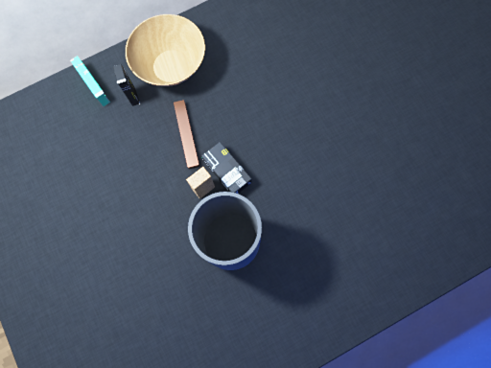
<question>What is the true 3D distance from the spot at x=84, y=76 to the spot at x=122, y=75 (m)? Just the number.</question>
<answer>0.097</answer>
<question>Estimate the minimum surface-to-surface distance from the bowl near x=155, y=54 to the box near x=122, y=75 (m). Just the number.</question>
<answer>0.009</answer>
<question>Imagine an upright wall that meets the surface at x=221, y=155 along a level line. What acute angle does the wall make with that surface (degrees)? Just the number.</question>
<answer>90</answer>
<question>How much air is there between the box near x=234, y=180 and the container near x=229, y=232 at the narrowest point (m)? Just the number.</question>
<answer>0.024</answer>
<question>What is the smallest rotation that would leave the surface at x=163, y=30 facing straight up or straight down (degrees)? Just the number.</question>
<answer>59</answer>
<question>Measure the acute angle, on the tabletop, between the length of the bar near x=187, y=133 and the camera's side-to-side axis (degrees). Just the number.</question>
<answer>76</answer>
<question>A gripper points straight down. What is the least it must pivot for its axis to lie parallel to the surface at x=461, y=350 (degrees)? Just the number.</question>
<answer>0</answer>
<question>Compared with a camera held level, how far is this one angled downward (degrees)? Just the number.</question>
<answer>75</answer>
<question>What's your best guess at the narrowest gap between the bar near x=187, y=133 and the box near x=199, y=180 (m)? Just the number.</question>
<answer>0.025</answer>
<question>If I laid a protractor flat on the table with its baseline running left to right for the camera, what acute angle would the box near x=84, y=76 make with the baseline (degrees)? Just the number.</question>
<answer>54</answer>
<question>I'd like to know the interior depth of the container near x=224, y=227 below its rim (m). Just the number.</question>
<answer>0.128</answer>
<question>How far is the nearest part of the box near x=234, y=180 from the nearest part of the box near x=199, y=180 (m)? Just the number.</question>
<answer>0.013</answer>
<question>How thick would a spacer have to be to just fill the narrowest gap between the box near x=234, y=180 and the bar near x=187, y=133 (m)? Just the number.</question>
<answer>0.008</answer>
